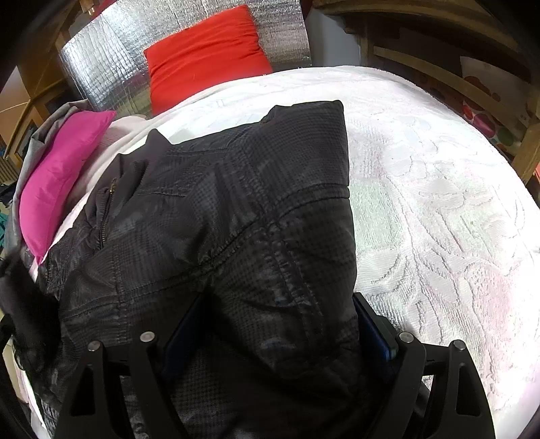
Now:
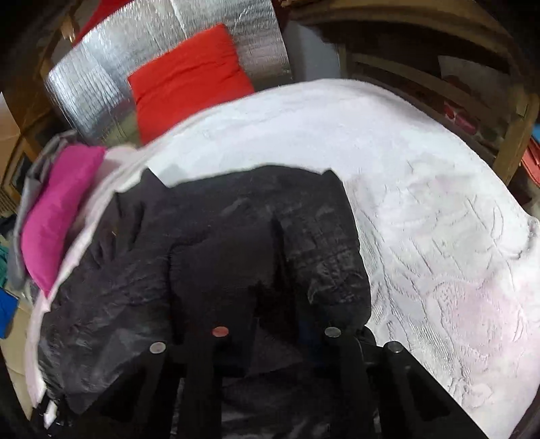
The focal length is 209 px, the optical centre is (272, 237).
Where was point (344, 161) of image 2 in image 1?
[366, 130]
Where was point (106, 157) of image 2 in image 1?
[115, 124]
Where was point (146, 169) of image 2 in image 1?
[153, 129]
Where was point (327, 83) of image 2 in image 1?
[347, 68]
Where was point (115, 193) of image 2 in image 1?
[118, 155]
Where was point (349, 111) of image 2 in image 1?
[370, 91]
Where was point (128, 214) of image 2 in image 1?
[127, 172]
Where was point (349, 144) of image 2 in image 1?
[371, 117]
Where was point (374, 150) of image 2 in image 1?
[397, 125]
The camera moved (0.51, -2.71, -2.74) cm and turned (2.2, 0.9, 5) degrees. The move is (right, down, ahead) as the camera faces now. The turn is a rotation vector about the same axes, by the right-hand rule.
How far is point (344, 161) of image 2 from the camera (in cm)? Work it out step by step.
In image 1: (366, 130)
Lens distortion: too large to triangulate
Depth by eye ≈ 22.1 cm
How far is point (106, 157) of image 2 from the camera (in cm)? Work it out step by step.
In image 1: (115, 124)
Lens distortion: too large to triangulate
Depth by eye ≈ 39.7 cm
